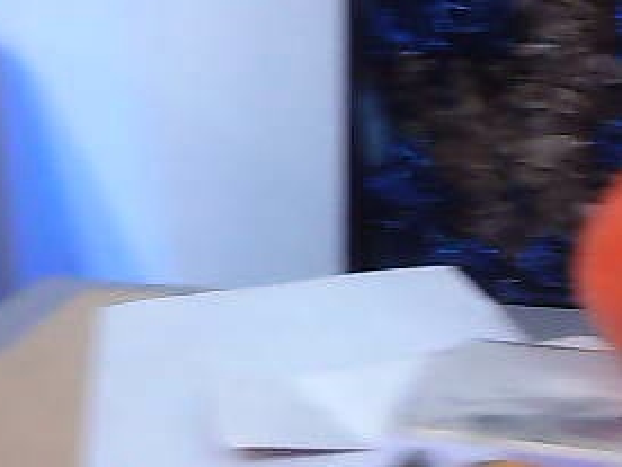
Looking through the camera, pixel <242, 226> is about 76.3 cm away.
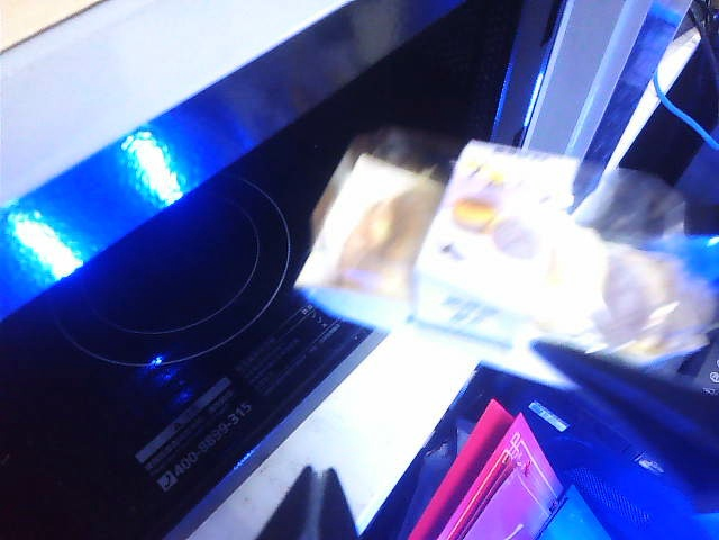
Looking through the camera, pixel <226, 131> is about 12.8 cm away.
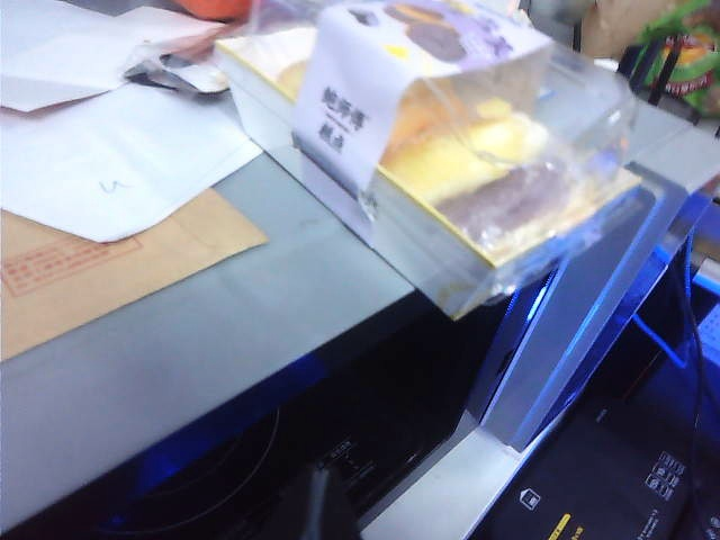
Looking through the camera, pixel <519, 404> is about 36.8 cm away.
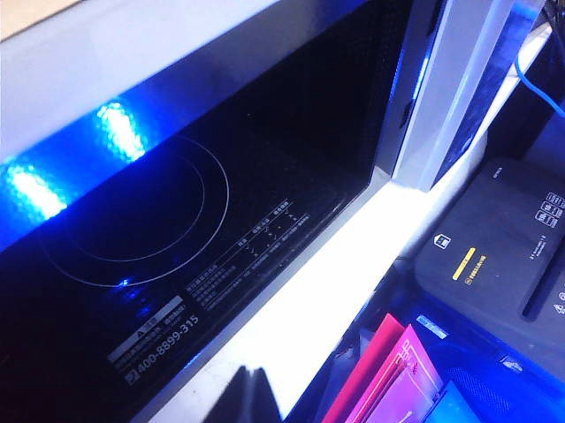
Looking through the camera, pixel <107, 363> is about 28.1 cm away.
